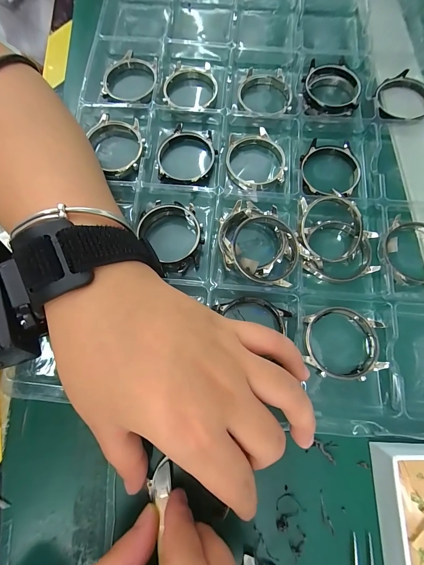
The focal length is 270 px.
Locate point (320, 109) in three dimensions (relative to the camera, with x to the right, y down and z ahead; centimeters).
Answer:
(8.9, -14.2, 22.4)

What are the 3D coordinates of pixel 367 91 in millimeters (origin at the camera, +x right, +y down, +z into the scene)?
(131, -161, 229)

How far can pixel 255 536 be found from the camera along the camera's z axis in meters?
0.157

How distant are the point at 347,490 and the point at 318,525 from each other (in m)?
0.026

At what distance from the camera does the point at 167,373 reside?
114mm

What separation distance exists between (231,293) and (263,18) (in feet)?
0.932

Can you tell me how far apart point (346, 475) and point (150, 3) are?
42.4 cm

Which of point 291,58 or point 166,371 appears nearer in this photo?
point 166,371

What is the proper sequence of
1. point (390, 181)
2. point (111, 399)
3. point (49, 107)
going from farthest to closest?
point (390, 181) > point (49, 107) > point (111, 399)

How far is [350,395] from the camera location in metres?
0.176

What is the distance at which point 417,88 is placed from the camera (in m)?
0.233

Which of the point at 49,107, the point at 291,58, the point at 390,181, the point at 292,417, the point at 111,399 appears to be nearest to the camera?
the point at 111,399

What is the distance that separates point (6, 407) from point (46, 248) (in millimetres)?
124

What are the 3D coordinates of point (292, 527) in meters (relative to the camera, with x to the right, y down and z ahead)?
(0.047, 0.142, 0.157)

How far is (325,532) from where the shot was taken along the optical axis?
0.514ft

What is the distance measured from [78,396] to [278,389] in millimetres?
92

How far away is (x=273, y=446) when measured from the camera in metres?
0.128

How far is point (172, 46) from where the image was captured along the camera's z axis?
0.790 feet

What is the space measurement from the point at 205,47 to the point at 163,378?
0.927 ft

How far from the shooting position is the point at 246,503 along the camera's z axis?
127mm

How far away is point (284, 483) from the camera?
0.539ft

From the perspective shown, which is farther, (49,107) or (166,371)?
(49,107)

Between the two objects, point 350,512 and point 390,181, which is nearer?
point 350,512
